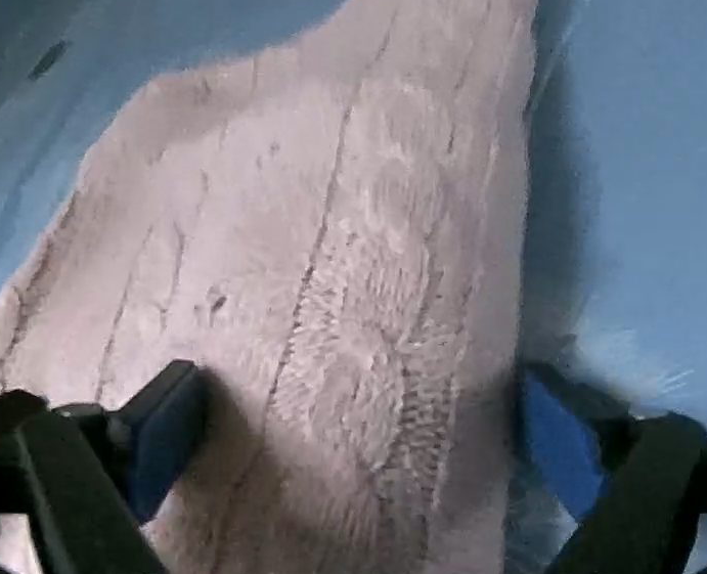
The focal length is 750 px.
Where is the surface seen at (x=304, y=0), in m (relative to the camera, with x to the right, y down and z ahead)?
(-0.028, -0.161, 0.408)

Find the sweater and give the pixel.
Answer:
(335, 219)

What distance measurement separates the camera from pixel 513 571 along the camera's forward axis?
14.0 cm

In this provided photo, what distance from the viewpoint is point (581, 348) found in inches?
6.83

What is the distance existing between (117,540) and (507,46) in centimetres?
16.4

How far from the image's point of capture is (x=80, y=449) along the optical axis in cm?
8.9

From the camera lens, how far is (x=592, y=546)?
6.7 cm

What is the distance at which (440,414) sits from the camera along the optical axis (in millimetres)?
137

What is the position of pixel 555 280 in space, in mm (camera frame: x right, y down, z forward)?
(51, -1, 190)

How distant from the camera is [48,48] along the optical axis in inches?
30.40

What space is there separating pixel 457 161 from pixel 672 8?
110 millimetres

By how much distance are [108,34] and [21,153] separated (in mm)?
135

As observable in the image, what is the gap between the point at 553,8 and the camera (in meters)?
0.252

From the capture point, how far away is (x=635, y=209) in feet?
0.608
